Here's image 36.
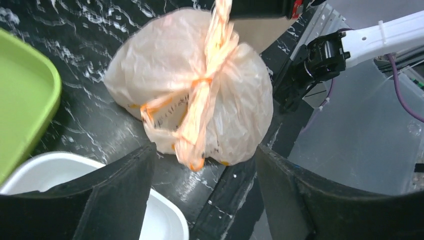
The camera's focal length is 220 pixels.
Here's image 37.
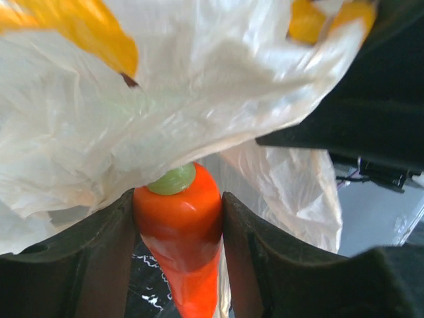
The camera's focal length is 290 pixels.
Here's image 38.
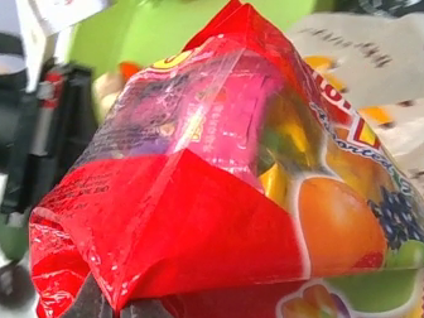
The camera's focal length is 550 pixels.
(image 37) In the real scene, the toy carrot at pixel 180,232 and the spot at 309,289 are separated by 75mm, point to point.
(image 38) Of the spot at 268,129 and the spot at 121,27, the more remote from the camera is the spot at 121,27.
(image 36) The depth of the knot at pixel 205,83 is 228mm.
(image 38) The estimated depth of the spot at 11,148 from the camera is 301mm.
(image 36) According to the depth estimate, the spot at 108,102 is 427mm from the camera.
